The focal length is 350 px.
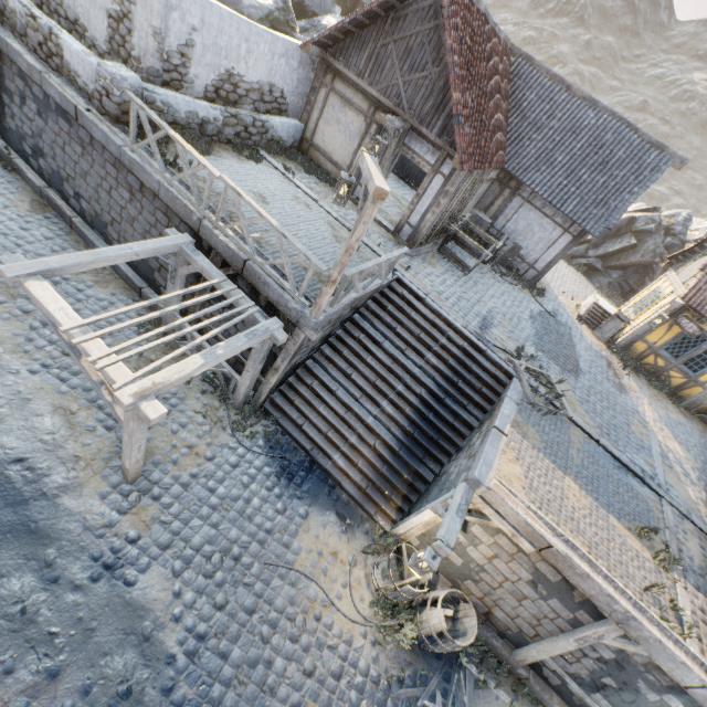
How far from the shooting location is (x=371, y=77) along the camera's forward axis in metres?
10.3

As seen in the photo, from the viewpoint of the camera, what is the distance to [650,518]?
845cm

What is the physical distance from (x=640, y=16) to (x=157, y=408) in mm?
115064

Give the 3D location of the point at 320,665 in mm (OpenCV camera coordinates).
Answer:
(-601, 5752, 6516)

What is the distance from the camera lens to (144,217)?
9.05m

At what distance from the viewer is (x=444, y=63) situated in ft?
30.1

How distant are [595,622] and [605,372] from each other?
8.91 m

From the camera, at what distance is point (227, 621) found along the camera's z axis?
20.7 ft

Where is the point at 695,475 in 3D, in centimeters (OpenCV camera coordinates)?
(1058, 378, 1094)

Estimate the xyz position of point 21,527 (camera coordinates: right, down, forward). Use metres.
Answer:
(-5.54, 2.90, 5.89)

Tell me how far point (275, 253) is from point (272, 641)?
7856 mm

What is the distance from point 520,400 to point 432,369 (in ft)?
7.81

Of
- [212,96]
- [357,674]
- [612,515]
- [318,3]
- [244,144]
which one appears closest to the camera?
[357,674]

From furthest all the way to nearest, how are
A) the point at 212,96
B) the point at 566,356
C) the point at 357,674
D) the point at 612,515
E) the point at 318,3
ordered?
the point at 318,3, the point at 566,356, the point at 212,96, the point at 612,515, the point at 357,674

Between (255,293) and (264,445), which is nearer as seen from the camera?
(255,293)

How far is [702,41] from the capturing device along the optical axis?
3000 inches

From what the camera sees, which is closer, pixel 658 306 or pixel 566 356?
pixel 566 356

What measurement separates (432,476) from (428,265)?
6766 mm

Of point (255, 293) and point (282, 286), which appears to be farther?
point (255, 293)

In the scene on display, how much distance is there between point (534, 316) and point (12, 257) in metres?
14.5

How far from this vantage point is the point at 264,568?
23.3ft

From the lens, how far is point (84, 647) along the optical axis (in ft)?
17.6

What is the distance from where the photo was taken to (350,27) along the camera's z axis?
9.67 m
